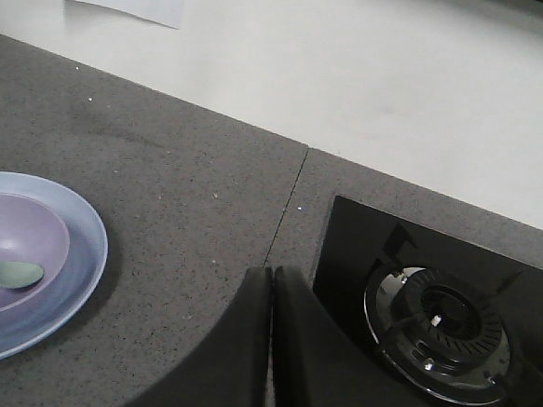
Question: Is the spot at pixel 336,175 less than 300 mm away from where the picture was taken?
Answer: no

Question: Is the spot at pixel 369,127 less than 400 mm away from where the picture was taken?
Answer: no

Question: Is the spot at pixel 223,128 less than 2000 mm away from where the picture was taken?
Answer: yes

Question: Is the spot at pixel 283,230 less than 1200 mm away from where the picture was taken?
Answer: yes

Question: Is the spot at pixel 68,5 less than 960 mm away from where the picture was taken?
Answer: yes

